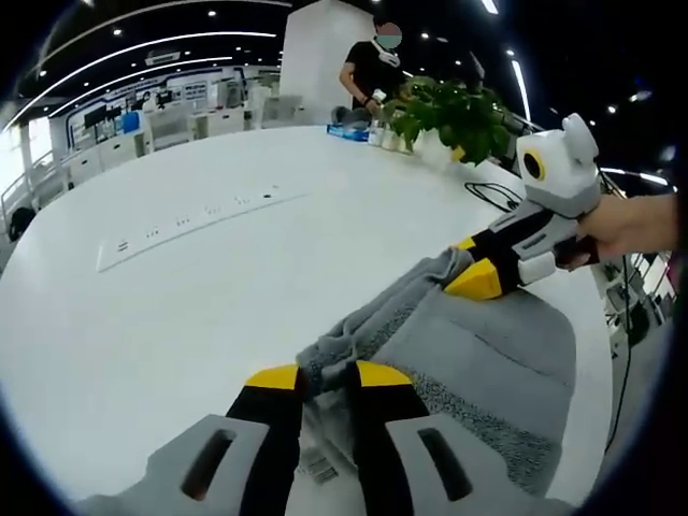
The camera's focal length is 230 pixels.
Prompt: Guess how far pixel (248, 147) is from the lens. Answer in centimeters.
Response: 50.3cm

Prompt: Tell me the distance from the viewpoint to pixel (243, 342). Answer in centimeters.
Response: 13.5cm

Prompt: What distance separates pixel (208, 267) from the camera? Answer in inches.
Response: 7.1in

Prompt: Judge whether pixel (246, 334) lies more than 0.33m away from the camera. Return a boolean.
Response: false

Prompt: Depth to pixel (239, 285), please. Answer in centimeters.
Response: 17.2cm

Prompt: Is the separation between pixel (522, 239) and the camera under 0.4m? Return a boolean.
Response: true

